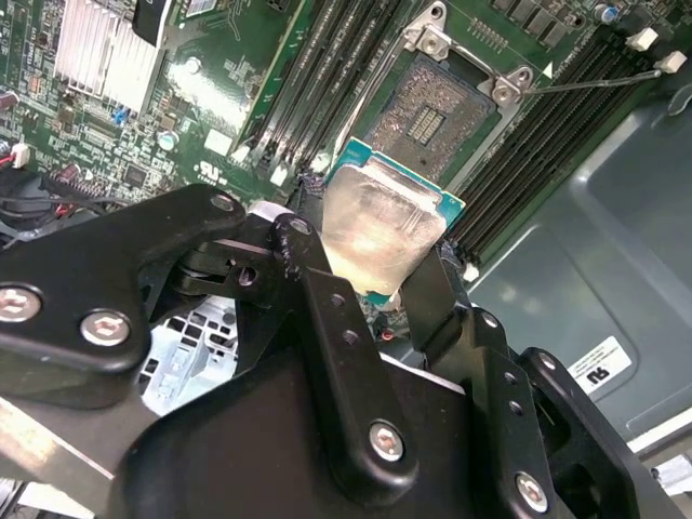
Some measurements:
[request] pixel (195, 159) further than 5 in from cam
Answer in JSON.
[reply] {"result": true}
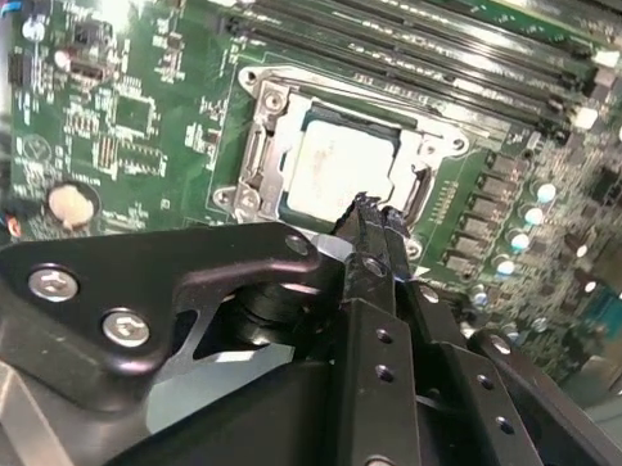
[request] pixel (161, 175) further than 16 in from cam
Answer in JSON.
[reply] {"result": false}
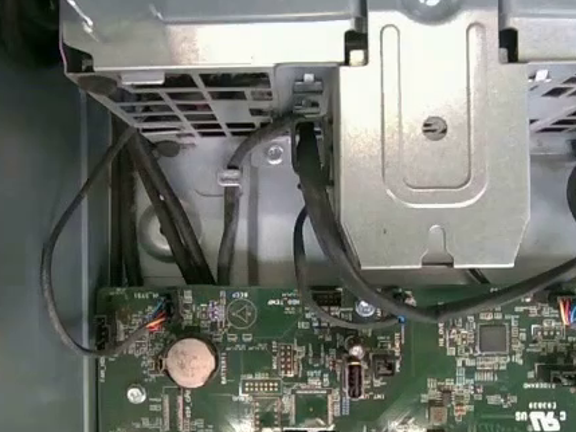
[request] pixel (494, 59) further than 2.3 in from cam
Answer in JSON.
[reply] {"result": true}
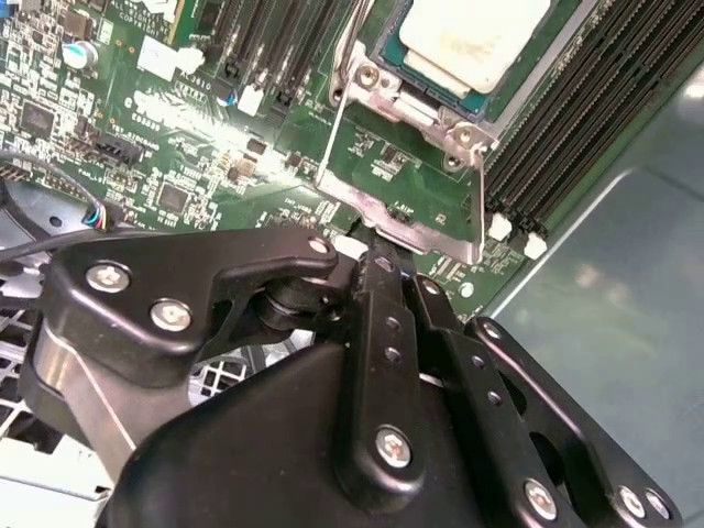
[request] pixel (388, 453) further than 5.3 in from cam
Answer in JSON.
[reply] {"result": false}
